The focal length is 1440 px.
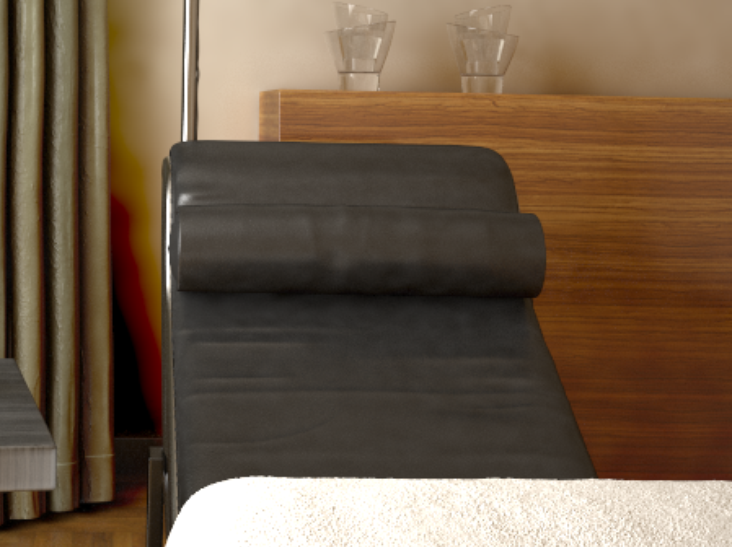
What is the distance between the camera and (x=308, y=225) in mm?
2186

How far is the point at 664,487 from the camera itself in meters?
1.41

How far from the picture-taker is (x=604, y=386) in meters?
3.09

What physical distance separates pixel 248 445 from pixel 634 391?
1.31 metres

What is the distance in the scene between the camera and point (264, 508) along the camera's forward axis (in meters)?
1.28

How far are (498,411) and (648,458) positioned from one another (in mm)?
1086

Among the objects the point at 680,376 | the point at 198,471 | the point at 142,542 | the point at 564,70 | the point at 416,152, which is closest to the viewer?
the point at 198,471

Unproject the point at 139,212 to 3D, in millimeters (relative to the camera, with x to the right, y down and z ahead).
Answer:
(-522, -136, 3326)

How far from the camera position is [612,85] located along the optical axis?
11.4 ft

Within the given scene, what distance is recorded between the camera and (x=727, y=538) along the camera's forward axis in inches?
51.1

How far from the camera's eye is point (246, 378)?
6.91 feet

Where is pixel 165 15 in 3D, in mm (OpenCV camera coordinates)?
(-461, -593, 3286)

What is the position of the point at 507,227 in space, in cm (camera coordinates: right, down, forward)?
(21, -7, 225)

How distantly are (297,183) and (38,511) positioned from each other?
1.04 meters

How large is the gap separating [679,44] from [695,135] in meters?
0.51

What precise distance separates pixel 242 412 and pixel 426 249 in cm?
38

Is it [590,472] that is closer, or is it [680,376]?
[590,472]

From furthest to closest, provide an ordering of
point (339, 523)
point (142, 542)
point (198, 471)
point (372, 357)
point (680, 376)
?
point (680, 376) → point (142, 542) → point (372, 357) → point (198, 471) → point (339, 523)

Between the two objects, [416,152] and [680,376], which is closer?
[416,152]

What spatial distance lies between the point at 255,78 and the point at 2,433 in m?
1.98

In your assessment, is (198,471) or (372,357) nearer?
(198,471)

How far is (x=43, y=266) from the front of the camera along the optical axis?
9.67 ft

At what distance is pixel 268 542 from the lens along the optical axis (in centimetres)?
122
